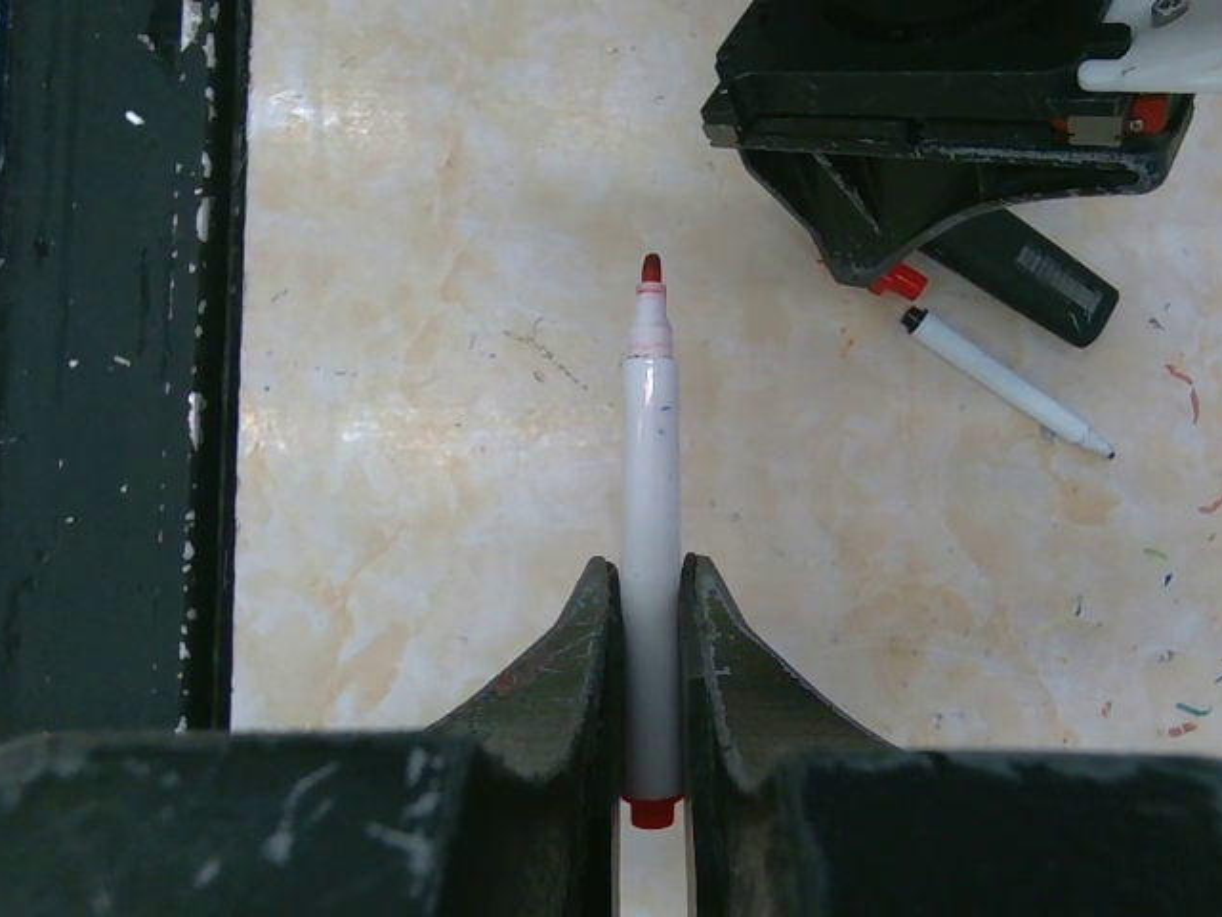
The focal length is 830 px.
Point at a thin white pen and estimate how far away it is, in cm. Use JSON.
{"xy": [932, 333], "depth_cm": 27.1}
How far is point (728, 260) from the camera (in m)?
0.28
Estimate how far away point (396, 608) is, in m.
0.26
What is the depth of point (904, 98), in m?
0.16
